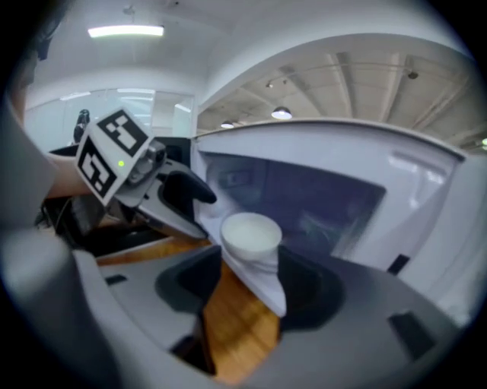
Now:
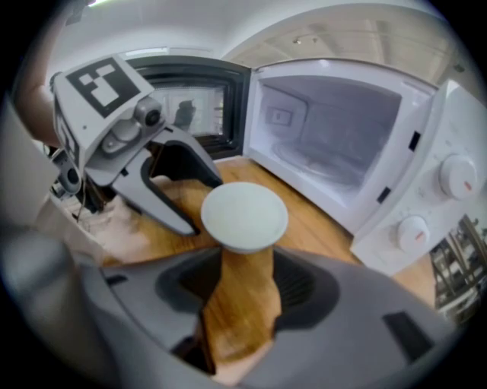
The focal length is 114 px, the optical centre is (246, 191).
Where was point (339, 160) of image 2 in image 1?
[306, 219]
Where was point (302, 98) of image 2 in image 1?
hidden
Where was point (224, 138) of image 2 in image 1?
hidden
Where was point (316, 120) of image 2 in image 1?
[278, 175]
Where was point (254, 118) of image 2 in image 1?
hidden
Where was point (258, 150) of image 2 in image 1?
[207, 226]
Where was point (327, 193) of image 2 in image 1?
[272, 294]
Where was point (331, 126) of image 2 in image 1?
[294, 181]
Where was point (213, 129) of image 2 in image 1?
hidden
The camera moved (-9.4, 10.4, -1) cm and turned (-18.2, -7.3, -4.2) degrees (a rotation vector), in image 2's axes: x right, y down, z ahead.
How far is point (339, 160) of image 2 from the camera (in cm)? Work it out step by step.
In image 1: (306, 219)
Lens distortion: too large to triangulate
Estimated depth ≈ 32.2 cm
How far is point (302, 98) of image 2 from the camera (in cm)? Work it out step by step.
In image 1: hidden, so can't triangulate
Estimated depth ≈ 30.2 cm
